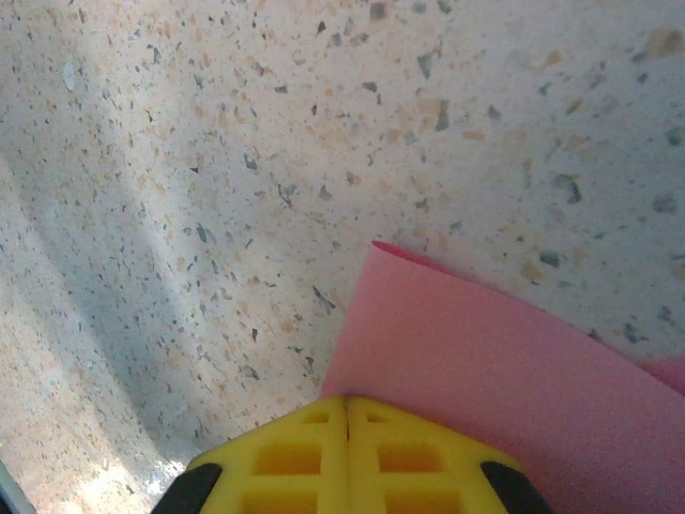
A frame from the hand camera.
Which is the far one, the paper at (x=514, y=363) or point (x=90, y=317)?
=> It would be point (x=90, y=317).
I'd like the distance from the camera to point (x=244, y=225).
=> I'd say 9.9 cm.
Please compute the straight-line distance between the paper at (x=514, y=363) and point (x=244, y=225).
=> Around 6.5 cm.
